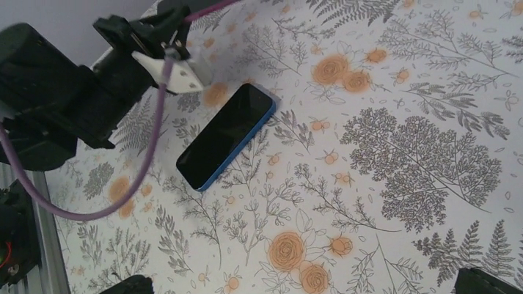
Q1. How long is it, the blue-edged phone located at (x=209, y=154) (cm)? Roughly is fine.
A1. 15 cm.

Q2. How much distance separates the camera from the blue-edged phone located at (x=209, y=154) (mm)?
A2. 395 mm.

